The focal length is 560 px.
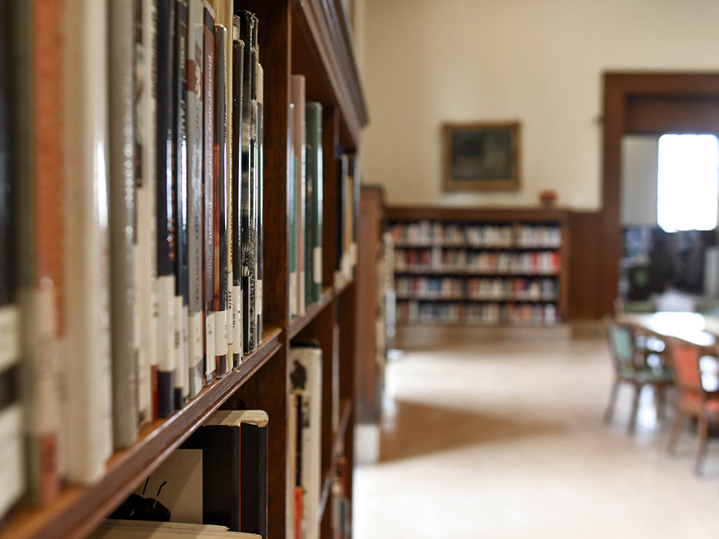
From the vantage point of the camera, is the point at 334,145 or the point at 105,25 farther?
the point at 334,145

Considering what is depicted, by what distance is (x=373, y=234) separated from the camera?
4017mm

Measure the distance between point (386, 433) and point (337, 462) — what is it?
261 centimetres

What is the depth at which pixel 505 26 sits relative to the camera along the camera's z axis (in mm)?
9355

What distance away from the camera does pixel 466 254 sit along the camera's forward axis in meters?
8.95

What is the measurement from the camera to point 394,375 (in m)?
6.35

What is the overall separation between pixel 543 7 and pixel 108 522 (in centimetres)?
1038

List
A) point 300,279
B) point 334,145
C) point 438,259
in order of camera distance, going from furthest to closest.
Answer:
point 438,259 → point 334,145 → point 300,279

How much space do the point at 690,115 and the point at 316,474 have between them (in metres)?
10.7

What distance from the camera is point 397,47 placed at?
941cm

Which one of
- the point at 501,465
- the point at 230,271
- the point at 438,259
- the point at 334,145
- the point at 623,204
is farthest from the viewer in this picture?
the point at 623,204

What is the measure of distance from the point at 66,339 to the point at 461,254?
347 inches

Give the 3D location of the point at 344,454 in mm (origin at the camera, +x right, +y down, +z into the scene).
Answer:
(-60, 716, 2158)

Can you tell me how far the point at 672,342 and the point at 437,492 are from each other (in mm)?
2044

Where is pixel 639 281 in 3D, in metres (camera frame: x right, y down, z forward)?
(6.52, 0.28, 13.07)

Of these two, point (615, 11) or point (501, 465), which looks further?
point (615, 11)

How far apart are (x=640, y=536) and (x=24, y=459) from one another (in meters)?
3.31

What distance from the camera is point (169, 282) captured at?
1.37 feet

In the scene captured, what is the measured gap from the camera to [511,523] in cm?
299

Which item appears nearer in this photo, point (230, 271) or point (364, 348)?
point (230, 271)

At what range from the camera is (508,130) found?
9.39m

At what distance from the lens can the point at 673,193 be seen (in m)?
13.7

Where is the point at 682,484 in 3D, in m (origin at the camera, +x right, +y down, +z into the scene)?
(2.00, 1.34, 3.48)
